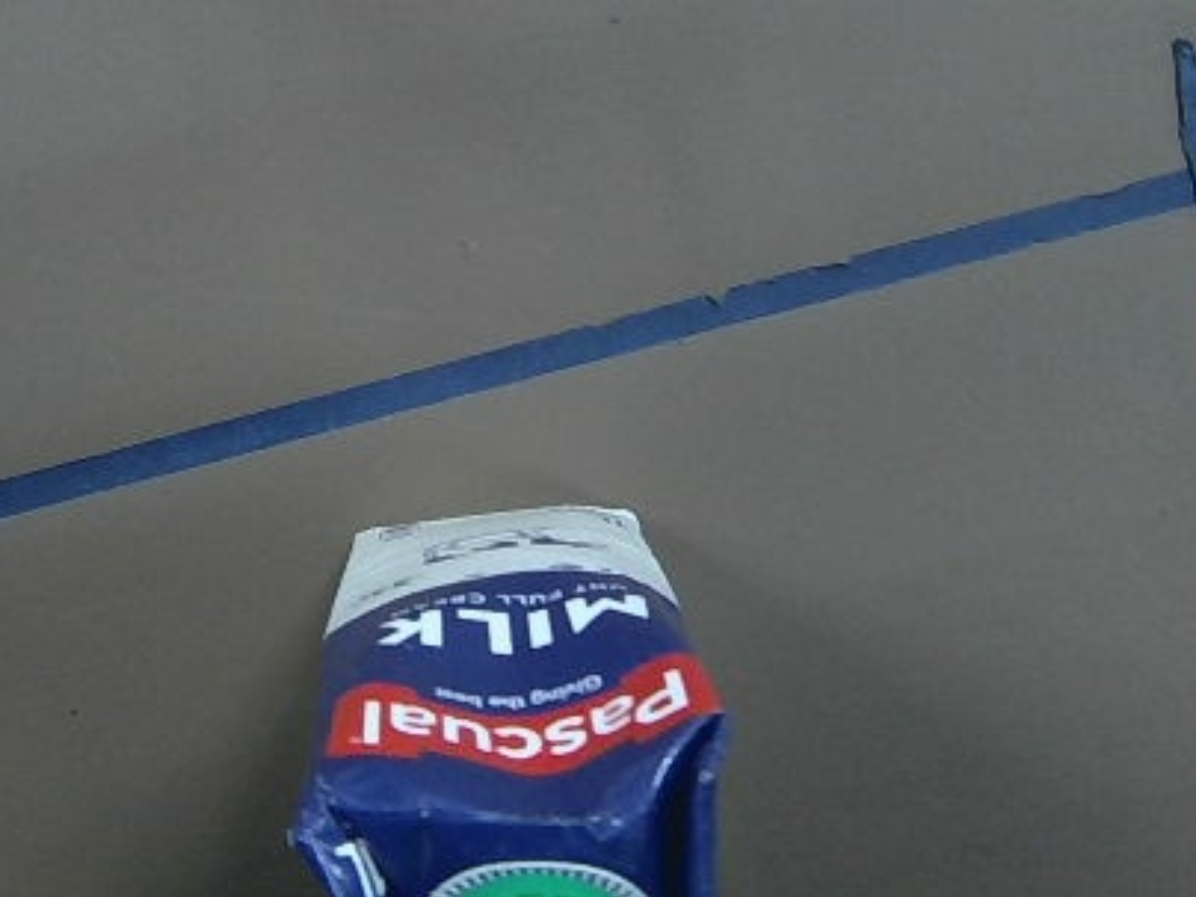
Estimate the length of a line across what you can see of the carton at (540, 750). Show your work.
Real size: about 5.5 cm
Opposite edges: (321, 750), (723, 750)
Size in pixels = 723 - 321 = 402 px
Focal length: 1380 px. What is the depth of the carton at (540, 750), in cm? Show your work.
Distance = focal length * real size / size in pixels = 1380 * 5.5 / 402 = 18.9 cm
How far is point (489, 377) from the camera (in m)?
0.364
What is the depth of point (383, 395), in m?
0.364
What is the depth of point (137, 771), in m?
0.365
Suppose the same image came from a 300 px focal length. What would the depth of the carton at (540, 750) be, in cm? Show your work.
Distance = focal length * real size / size in pixels = 300 * 5.5 / 402 = 4.1 cm
